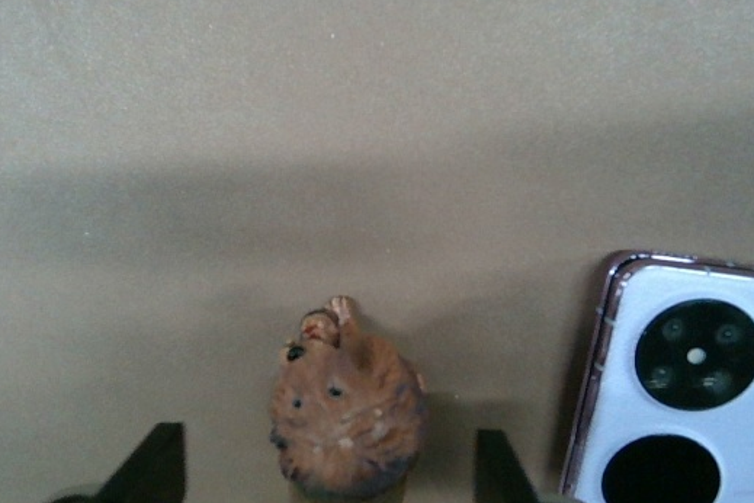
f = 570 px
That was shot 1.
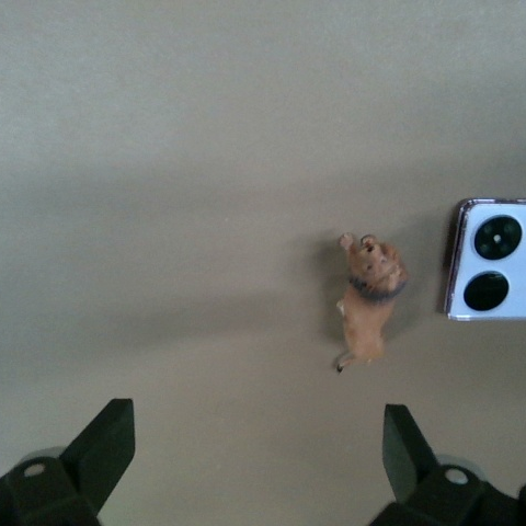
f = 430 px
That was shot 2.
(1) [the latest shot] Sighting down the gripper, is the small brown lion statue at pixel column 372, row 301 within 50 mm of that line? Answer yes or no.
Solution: No
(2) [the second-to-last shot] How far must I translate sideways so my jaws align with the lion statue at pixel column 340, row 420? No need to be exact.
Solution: Right 6 mm
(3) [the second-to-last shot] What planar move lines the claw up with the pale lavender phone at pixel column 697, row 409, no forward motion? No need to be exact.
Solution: Right 97 mm, then up 23 mm
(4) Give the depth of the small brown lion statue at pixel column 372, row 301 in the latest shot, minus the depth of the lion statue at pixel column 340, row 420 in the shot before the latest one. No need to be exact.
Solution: 140 mm
